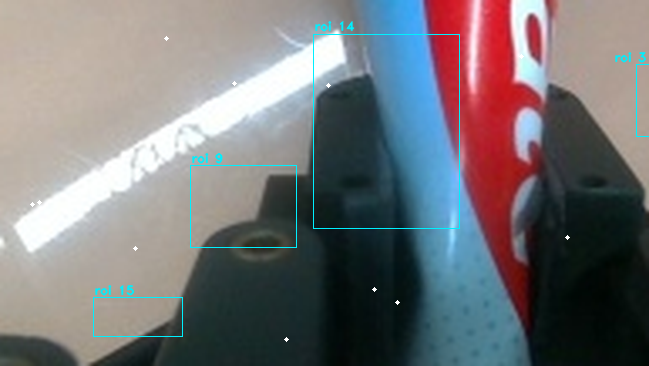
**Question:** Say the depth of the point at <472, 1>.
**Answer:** The distance from the camera to the point at <472, 1> is 8.7 centimeters.

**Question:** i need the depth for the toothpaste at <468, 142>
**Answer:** The toothpaste at <468, 142> lies at roughly 8.8 centimeters from the camera.

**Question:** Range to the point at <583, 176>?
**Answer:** The point at <583, 176> appears at a camera distance of 8.1 centimeters.

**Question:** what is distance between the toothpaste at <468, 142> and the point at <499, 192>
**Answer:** The actual distance between the toothpaste at <468, 142> and the point at <499, 192> is close to 0.7 centimeters.

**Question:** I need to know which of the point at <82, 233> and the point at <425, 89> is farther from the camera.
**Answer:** Ranking the point at <82, 233> and the point at <425, 89> by depth, the farther comes out as the point at <82, 233>.

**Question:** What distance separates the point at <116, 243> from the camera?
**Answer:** Measured from the camera, the point at <116, 243> is 13.0 centimeters away.

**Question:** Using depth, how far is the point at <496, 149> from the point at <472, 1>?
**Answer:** The point at <496, 149> and the point at <472, 1> are 1.8 centimeters apart.

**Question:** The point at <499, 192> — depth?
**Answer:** The point at <499, 192> has a depth from the camera of 8.7 centimeters.

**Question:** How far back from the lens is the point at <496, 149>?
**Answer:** The estimated depth of the point at <496, 149> from the camera is 8.8 centimeters.

